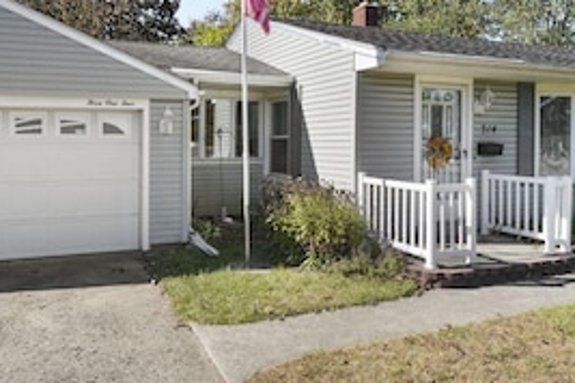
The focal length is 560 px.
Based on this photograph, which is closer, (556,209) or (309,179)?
(556,209)

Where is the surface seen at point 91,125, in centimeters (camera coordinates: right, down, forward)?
(-291, -99, 807)

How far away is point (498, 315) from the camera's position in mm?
6015

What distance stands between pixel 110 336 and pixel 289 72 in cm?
655

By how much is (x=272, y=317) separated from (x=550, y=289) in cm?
351

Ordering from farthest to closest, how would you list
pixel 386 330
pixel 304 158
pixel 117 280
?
1. pixel 304 158
2. pixel 117 280
3. pixel 386 330

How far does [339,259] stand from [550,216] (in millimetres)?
3036

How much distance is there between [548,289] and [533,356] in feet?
7.85

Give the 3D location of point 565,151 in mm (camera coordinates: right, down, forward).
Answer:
(4976, -770, 10528)

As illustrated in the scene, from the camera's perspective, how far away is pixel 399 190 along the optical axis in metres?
7.66

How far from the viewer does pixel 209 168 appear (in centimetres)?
1114

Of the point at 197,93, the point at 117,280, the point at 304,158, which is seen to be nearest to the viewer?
the point at 117,280

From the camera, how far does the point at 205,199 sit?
11129 mm

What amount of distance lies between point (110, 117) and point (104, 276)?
246cm

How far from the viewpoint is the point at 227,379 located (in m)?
4.34

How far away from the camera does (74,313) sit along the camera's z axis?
5.75 meters

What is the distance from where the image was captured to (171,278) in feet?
22.8

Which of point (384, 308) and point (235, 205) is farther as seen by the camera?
point (235, 205)

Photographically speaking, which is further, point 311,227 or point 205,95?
point 205,95

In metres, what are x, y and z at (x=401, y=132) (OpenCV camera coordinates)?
(1.77, -0.97, 8.99)

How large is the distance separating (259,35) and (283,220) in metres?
5.62

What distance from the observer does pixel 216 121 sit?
11292 millimetres

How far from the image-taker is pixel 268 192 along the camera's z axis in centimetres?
987
